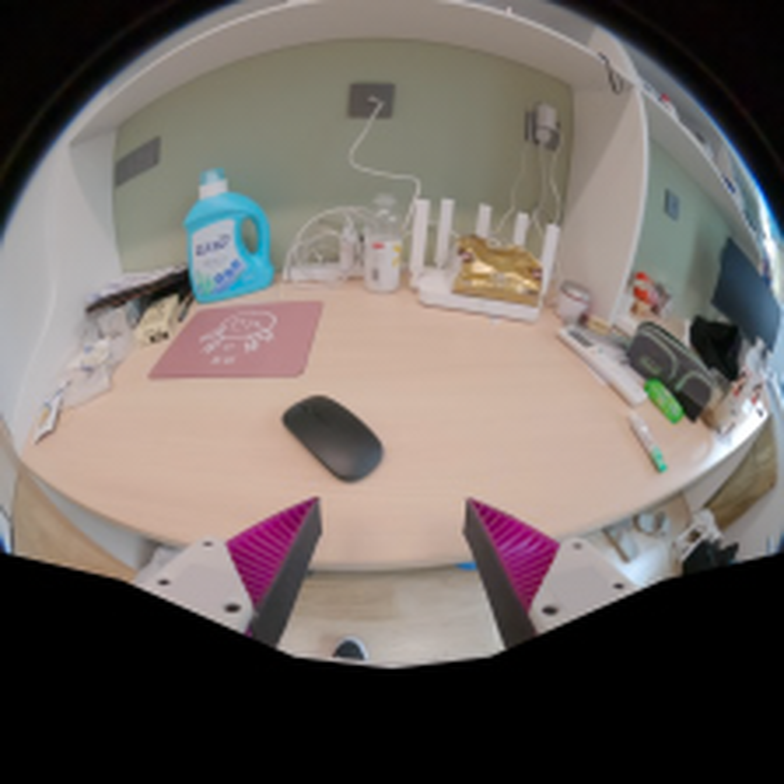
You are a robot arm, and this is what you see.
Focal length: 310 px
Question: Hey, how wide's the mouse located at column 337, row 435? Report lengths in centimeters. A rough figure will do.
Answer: 5 cm.

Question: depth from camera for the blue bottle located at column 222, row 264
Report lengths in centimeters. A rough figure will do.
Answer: 49 cm.

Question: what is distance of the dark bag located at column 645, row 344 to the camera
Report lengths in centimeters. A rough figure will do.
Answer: 38 cm.

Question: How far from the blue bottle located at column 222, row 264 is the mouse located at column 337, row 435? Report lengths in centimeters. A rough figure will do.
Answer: 45 cm.

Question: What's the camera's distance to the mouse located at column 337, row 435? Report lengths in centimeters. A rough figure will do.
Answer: 28 cm.

